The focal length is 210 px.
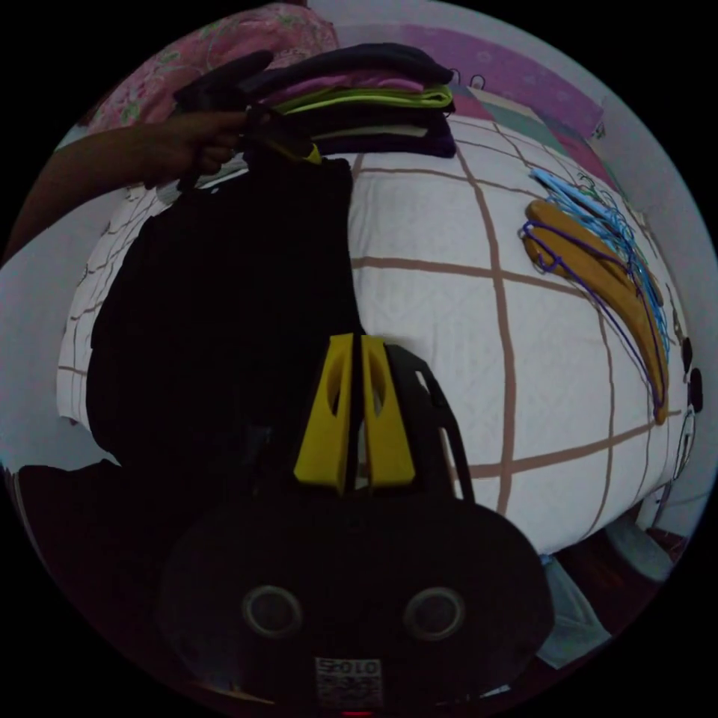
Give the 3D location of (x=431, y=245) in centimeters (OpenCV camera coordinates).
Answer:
(6.5, -11.2, 16.7)

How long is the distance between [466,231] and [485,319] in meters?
0.099

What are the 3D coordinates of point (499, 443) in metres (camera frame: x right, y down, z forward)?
(0.103, 0.057, 0.130)

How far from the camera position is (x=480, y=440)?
13.2 centimetres

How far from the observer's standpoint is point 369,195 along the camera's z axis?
188mm

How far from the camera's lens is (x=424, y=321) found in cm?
15.4

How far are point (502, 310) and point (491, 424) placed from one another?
95 millimetres

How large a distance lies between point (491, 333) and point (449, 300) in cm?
4.4

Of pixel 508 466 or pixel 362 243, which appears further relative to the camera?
pixel 362 243

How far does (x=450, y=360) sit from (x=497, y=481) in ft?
0.332

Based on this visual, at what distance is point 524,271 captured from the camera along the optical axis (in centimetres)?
15.7

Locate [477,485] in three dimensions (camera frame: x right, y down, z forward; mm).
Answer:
(86, 87, 125)

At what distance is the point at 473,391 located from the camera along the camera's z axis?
0.460ft

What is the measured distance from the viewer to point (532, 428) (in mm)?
129

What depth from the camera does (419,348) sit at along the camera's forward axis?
0.495ft

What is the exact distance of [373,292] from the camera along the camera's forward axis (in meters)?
0.163

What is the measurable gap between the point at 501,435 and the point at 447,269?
5.63 inches

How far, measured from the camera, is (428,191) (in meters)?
0.183

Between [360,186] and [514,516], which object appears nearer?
[514,516]

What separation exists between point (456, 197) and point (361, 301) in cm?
18.1

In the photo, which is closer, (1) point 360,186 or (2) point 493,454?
(2) point 493,454
